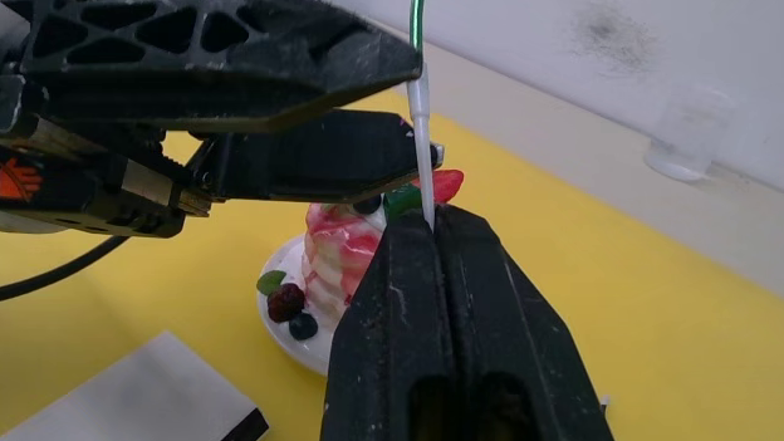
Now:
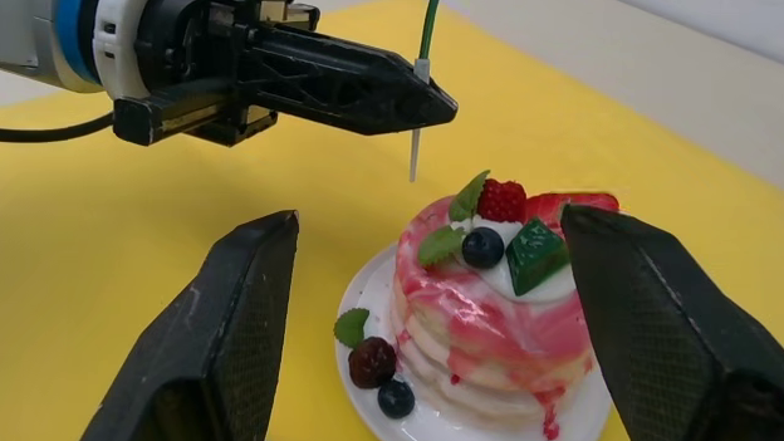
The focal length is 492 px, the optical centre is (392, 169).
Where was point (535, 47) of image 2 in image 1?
[442, 109]
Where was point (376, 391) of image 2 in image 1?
[288, 322]
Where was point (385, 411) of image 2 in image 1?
[294, 335]
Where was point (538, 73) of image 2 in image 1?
[440, 125]
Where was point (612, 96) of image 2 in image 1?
[500, 146]
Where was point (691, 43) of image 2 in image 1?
[568, 113]
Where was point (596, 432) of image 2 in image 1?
hidden
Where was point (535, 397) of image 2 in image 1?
hidden
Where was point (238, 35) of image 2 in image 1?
moved
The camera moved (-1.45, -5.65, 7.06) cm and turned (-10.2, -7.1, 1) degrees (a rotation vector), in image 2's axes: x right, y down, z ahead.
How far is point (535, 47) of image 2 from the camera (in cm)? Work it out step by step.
In image 1: (442, 109)
Lens distortion: small
Without the rotation = (442, 109) rotated by (10.2, 7.1, -1) degrees = (506, 13)
Disparity in y = 13 - 47 = -34 px
Pixels from centre = 13 - 169 = -156 px
Depth = (focal length × move down - pixels from centre × move ahead) / disparity = (492 × (-5.65) - (-156) × 7.06) / (-34) = (-2779.8 - (-1101.36)) / (-34) = -1678.44 / (-34) = 49.4 cm
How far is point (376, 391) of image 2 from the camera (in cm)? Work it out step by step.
In image 1: (288, 322)
Lens distortion: small
Without the rotation = (288, 322) rotated by (10.2, 7.1, -1) degrees = (355, 229)
Disparity in y = 229 - 391 = -162 px
Pixels from centre = 229 - 169 = 60 px
Depth = (focal length × move down - pixels from centre × move ahead) / disparity = (492 × (-5.65) - 60 × 7.06) / (-162) = (-2779.8 - 423.6) / (-162) = -3203.4 / (-162) = 19.8 cm
